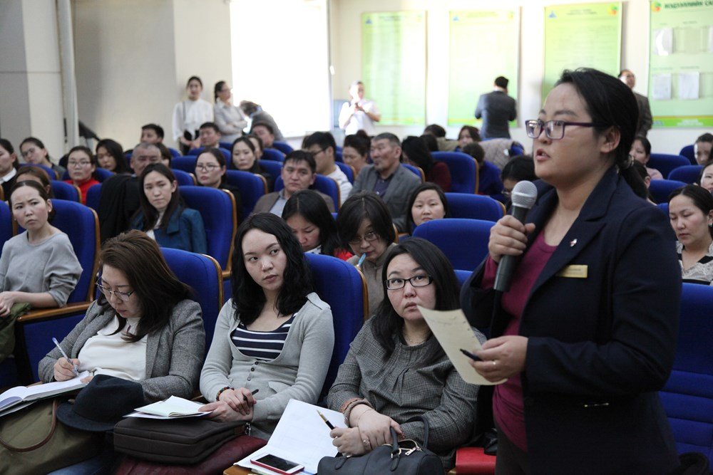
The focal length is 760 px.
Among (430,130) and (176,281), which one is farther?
(430,130)

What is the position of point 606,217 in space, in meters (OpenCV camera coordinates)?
(0.42, -0.03, 1.26)

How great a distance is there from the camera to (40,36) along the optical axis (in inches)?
326

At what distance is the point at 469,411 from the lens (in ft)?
6.57

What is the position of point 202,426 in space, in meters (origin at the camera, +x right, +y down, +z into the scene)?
(-0.43, 0.52, 2.10)

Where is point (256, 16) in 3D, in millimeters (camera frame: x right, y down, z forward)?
(-1488, -3282, 11258)

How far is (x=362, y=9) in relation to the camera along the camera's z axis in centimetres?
1255

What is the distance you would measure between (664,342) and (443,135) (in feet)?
24.7

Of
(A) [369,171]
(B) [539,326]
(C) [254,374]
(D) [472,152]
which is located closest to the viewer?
(B) [539,326]

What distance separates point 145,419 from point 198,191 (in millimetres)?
2425

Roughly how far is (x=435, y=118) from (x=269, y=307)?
1002cm

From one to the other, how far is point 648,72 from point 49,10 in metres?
7.78

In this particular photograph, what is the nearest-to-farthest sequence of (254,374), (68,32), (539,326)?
(539,326), (254,374), (68,32)

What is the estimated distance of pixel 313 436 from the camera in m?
2.09

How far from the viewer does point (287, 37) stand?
39.3 ft

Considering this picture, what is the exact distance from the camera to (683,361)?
2.11 metres

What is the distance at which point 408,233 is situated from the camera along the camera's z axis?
430 cm

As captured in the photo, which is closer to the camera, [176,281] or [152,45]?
[176,281]

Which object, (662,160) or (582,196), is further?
(662,160)

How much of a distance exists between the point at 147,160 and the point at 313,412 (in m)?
4.38

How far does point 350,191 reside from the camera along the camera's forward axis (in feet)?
18.7

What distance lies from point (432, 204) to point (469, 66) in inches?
327

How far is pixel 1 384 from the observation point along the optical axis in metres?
3.37
